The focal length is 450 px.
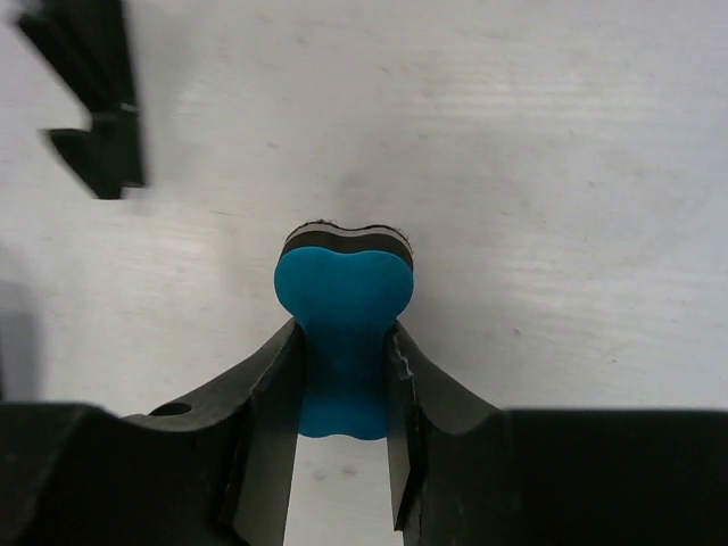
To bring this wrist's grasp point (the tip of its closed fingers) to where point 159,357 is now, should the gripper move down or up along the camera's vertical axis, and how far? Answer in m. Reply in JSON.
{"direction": "down", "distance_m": 0.020}

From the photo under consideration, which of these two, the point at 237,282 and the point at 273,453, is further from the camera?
the point at 237,282

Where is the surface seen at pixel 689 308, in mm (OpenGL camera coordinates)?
(112, -10, -151)

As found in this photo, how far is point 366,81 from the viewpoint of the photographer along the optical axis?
153 millimetres

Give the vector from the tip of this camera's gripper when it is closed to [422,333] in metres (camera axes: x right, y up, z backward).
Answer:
(0.029, -0.005, -0.026)

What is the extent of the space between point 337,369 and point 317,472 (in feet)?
0.32

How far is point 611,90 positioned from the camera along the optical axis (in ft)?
0.45

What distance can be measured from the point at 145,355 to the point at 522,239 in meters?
0.18

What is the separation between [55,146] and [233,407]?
0.13 m

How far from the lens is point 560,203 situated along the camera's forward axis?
0.15 metres

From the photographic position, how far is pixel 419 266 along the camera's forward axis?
0.17m

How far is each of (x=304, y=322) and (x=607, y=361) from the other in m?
0.11

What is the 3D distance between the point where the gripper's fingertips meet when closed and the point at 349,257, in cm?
3.9

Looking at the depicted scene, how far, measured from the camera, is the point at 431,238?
16.4 centimetres

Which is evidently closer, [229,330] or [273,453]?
[273,453]

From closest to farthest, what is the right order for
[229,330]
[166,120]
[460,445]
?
[460,445], [166,120], [229,330]

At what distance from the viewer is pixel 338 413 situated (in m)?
0.14

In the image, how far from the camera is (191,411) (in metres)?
0.07

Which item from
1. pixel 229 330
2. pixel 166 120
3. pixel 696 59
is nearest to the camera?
pixel 696 59

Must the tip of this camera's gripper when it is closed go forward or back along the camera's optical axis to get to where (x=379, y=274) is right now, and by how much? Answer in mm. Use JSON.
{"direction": "back", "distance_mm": 30}

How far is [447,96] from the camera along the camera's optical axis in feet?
0.49

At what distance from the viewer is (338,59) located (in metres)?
0.15

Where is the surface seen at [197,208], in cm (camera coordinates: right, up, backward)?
(-6.8, 2.9, -18.1)

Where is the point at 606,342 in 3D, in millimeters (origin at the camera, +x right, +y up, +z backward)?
(88, -23, -161)

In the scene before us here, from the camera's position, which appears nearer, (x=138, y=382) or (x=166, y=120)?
(x=166, y=120)

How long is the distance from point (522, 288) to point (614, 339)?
0.04 meters

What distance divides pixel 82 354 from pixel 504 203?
0.21m
